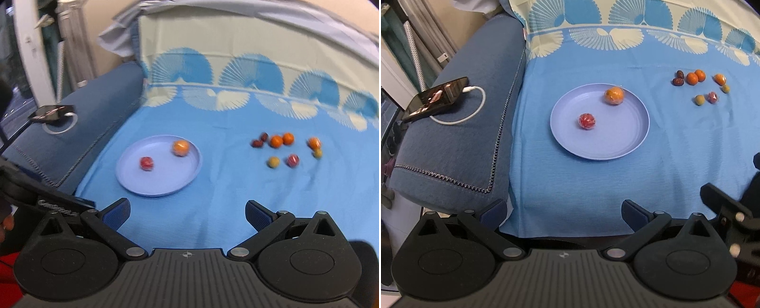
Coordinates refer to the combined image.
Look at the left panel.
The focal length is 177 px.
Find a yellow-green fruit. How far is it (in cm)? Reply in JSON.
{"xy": [273, 162], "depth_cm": 38.3}
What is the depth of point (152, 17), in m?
0.57
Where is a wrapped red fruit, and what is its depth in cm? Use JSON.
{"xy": [147, 163], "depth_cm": 39.9}
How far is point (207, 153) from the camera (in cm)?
44.9
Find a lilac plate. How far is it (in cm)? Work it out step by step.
Pixel: (189, 170)
Opposite edges: (115, 170), (201, 160)
Apparent size = sqrt((201 - 115)^2 + (170 - 160)^2) = 87 px
Physical size: about 19.9 cm
Depth = focal length * physical size / apparent size = 177 * 19.9 / 87 = 40.5 cm
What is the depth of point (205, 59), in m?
0.64
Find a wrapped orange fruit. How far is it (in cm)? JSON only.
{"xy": [181, 147], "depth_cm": 42.3}
